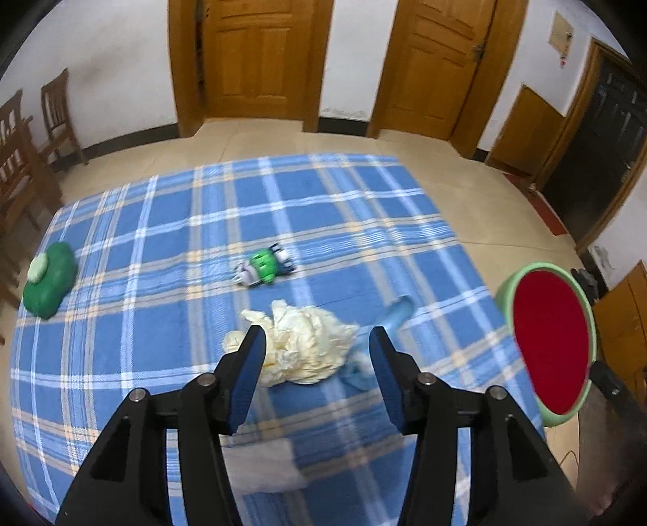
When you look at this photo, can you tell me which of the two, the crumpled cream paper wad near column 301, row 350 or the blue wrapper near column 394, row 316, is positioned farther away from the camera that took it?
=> The blue wrapper.
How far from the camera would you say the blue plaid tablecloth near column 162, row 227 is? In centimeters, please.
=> 22 cm.
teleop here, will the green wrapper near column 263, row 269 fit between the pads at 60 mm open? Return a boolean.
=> True
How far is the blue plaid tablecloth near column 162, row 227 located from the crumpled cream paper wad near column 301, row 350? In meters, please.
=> 0.20 m.
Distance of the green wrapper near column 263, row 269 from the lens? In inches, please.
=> 7 in.
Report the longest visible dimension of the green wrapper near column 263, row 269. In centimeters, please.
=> 5 cm.
